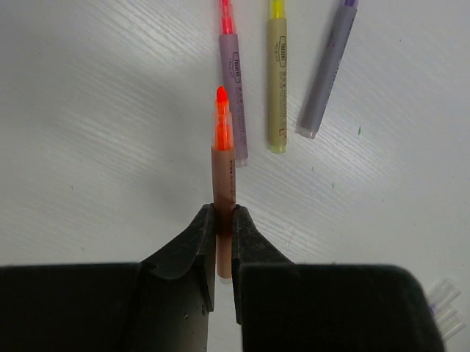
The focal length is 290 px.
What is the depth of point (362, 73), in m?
0.188
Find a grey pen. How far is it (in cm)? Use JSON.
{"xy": [309, 124], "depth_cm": 18.7}
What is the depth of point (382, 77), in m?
0.191
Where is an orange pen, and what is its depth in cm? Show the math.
Position in the image: (222, 136)
Edge pixels: (212, 182), (235, 182)
Apparent size = 235 - 212 = 23 px
Actual size ≈ 1.0 cm
Depth = focal length × actual size / apparent size = 290 × 1.0 / 23 = 12.6 cm
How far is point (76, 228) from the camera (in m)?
0.195
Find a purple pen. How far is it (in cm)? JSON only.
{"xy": [229, 37], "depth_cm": 16.3}
